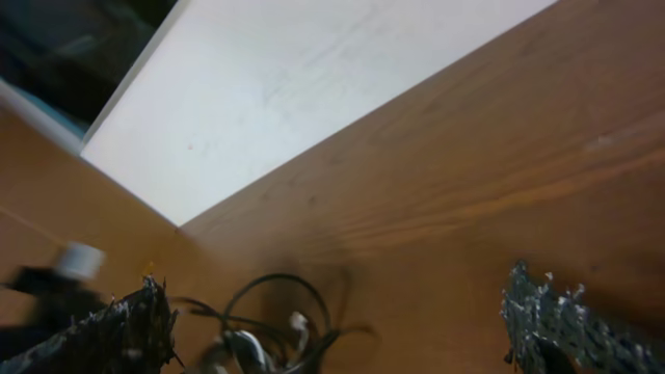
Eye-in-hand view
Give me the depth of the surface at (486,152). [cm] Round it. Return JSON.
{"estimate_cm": 35}
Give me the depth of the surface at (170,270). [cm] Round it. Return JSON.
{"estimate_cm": 83}
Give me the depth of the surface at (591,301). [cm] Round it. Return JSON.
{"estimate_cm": 20}
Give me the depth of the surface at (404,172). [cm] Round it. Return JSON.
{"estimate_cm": 43}
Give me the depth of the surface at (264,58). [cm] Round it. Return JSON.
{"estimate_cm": 62}
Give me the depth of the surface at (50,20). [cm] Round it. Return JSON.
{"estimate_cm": 71}
